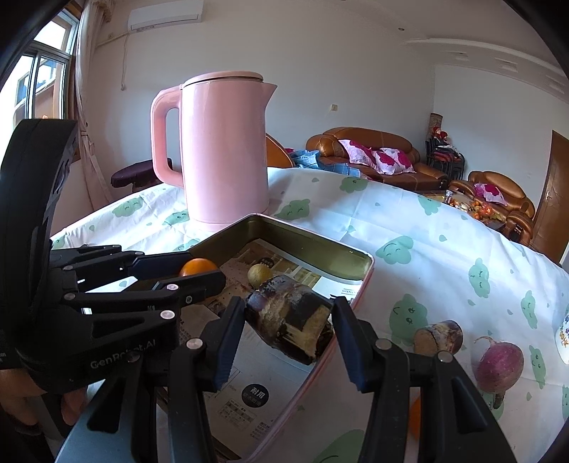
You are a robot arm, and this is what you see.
(1) How far is the spot at (136, 235) from where the picture was taken?
A. 0.3 m
B. 0.6 m
Solution: A
(2) Depth to the spot at (347, 171), please.
A. 0.4 m
B. 0.8 m
C. 1.5 m
Solution: C
(3) Checking: how far is the spot at (284, 107) from my camera right now?
A. 3.8 m
B. 2.2 m
C. 0.7 m
D. 1.3 m
Solution: B
(4) Identify whichever of the spot at (457, 153) and the spot at (127, 111) lies farther from the camera.
A. the spot at (457, 153)
B. the spot at (127, 111)
Solution: A
(5) How much extra depth does the spot at (441, 96) have over the spot at (286, 268)?
A. 2.5 m
B. 4.5 m
C. 1.4 m
Solution: A
